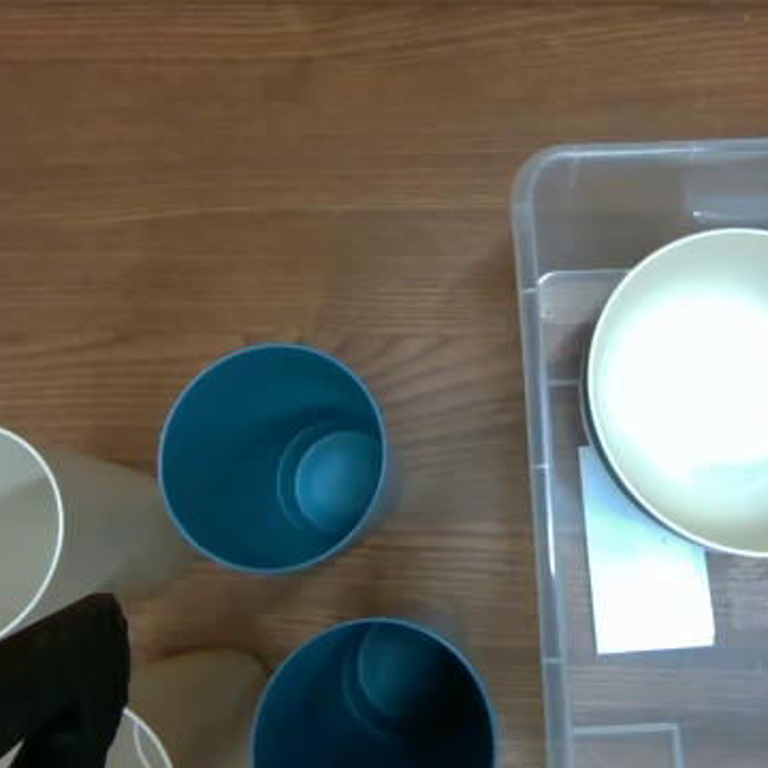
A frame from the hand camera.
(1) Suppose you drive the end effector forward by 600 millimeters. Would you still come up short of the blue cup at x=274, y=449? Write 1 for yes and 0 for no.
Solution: 0
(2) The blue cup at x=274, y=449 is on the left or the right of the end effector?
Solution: Left
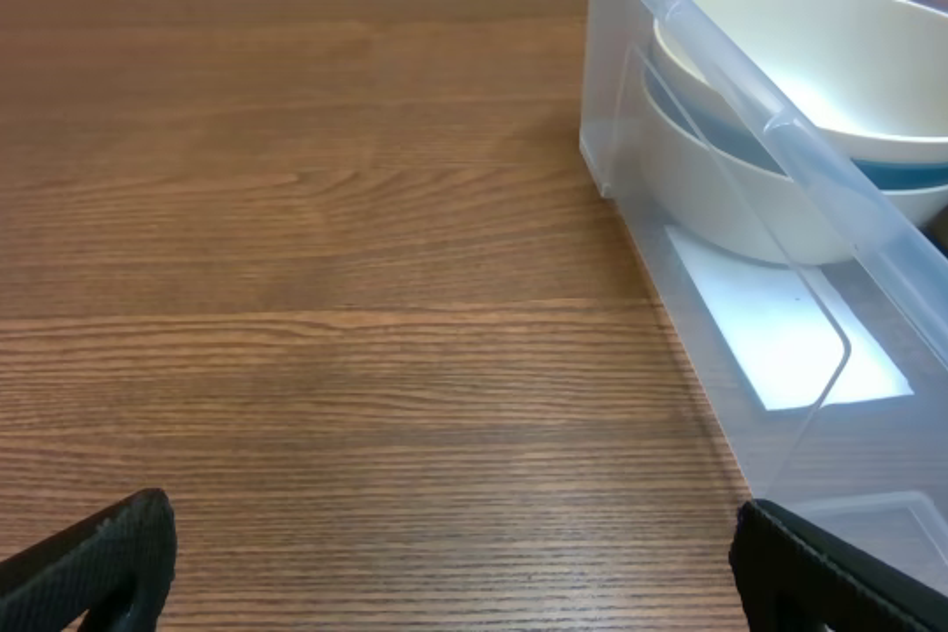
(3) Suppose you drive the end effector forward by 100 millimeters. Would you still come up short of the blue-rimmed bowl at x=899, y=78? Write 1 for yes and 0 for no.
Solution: 1
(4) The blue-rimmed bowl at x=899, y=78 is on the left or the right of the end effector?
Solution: Right
